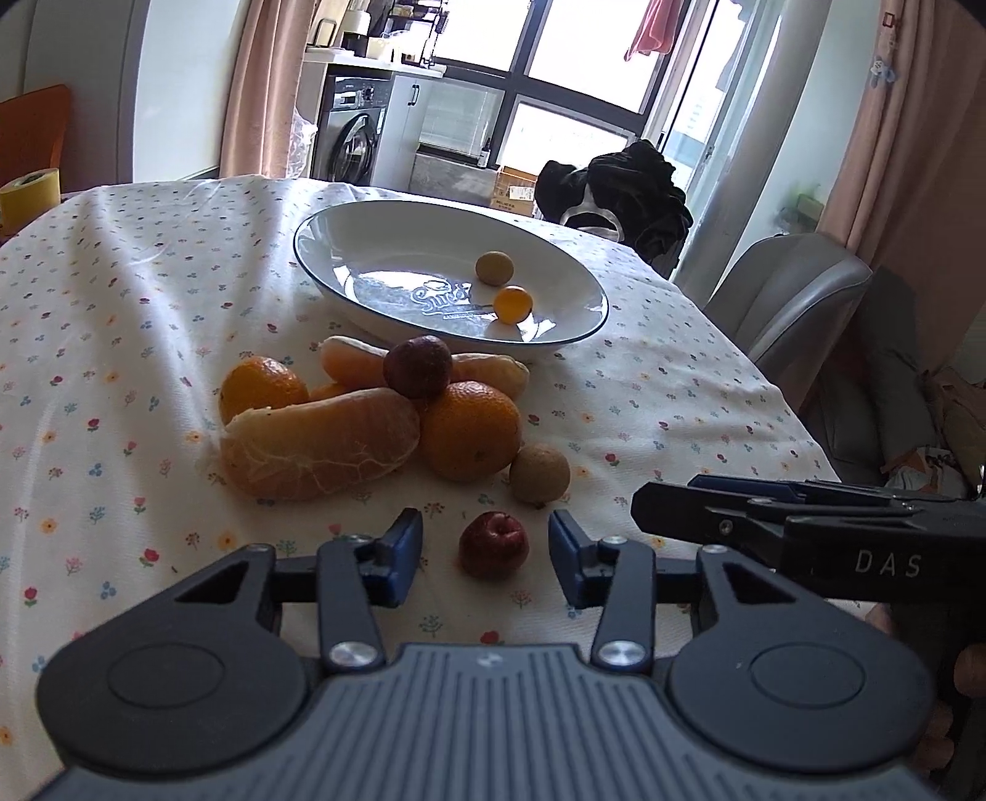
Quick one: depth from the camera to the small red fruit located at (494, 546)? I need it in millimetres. 156
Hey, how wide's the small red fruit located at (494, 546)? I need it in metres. 0.025
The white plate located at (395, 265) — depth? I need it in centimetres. 31.4
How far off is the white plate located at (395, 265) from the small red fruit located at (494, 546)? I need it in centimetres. 23.0
